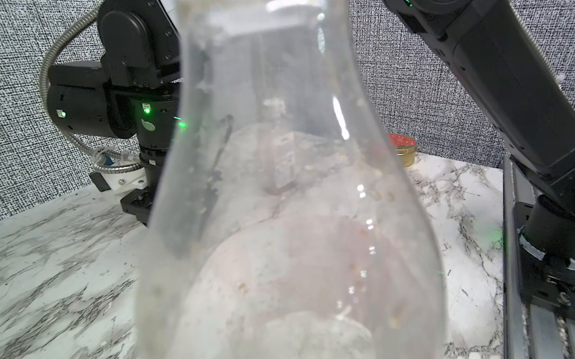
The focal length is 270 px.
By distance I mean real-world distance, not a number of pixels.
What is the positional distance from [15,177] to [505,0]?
0.753 m

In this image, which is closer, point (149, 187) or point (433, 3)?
point (433, 3)

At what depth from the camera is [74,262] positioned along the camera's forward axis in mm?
381

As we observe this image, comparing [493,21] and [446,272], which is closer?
[493,21]

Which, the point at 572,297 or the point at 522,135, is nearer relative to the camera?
the point at 522,135

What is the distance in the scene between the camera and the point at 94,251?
39.8 cm

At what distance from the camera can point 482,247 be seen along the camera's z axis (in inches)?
13.73

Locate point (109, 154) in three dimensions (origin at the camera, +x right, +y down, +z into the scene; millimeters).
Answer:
(-211, -29, 331)

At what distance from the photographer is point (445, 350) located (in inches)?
9.72

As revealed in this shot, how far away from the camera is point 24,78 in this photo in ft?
1.607

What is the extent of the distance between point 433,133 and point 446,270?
41.0 centimetres

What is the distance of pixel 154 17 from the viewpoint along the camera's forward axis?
0.216 metres

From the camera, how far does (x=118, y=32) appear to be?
0.715ft

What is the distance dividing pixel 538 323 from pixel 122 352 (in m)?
0.410

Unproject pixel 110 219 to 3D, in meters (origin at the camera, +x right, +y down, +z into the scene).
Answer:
(-0.285, 0.060, 0.455)

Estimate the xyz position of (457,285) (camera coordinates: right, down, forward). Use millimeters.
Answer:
(198, 115, 303)

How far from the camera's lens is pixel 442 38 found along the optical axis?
227mm

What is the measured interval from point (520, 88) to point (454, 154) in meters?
0.442

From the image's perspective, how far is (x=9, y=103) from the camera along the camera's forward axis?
1.593 ft

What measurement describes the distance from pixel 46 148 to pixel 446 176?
776mm

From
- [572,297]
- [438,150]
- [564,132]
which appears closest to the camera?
[564,132]

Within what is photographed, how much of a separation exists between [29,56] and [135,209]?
1.361 ft

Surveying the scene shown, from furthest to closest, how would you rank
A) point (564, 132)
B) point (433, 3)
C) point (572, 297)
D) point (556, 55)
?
1. point (556, 55)
2. point (572, 297)
3. point (564, 132)
4. point (433, 3)
